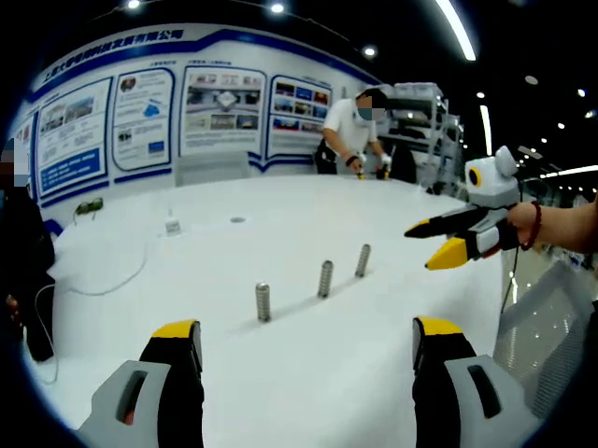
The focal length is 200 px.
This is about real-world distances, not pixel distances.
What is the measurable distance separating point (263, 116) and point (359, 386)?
2449 millimetres

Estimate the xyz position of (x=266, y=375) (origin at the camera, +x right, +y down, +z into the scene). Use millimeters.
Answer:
(-36, 147, 156)

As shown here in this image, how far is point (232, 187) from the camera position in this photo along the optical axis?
868 millimetres

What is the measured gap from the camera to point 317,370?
0.546 feet

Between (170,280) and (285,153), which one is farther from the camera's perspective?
(285,153)

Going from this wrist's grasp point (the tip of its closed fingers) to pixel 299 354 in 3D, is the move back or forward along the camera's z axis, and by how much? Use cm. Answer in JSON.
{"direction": "forward", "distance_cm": 6.9}

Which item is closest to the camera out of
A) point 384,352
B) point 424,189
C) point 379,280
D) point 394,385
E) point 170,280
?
point 394,385

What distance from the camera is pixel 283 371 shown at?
163 mm

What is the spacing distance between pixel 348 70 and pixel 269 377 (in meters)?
3.567

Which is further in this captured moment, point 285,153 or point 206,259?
point 285,153

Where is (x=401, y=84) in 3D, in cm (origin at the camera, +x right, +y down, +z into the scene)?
(129.5, -191.1, 186.0)

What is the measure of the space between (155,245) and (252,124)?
208.0cm

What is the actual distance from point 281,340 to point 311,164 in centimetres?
273.6

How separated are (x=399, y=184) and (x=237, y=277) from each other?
1.516 m

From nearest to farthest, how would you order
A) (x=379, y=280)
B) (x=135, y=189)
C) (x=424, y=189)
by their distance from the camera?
(x=379, y=280)
(x=424, y=189)
(x=135, y=189)

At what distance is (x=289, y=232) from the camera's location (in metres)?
0.464

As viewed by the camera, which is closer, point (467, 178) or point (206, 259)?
point (467, 178)

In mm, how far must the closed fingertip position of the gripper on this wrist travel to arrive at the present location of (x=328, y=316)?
139

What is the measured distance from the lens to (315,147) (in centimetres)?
264.1

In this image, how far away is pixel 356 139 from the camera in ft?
4.894

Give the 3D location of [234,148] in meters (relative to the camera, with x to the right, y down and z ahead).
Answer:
(-0.768, -0.902, 2.010)

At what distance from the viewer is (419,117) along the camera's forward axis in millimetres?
2917

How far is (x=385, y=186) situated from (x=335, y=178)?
0.345 metres

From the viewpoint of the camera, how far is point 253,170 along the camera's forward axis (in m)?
2.262

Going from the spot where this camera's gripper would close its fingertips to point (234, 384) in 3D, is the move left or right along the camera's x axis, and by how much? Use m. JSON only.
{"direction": "left", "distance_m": 0.071}

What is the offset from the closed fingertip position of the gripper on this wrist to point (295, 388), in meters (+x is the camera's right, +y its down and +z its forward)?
(-0.011, 0.095, 0.029)

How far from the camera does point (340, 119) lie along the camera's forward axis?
4.547ft
